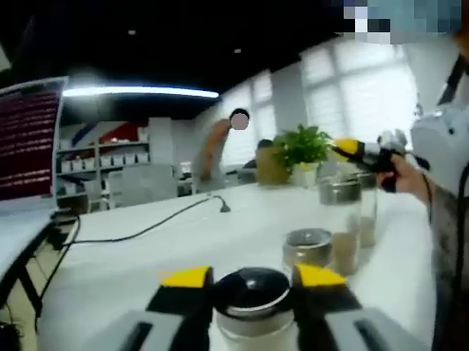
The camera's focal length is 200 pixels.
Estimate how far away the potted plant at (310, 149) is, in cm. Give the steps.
True size ≈ 32.8 cm
Opposite edges: (284, 167), (329, 138)
Size in the image = √((329 − 284)² + (167 − 138)²) = 54 px
Depth = focal length × true size / size in the image = 200 × 32.8 / 54 = 121.5 cm
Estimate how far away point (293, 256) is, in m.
0.145
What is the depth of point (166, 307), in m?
0.065
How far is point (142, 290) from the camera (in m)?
0.209
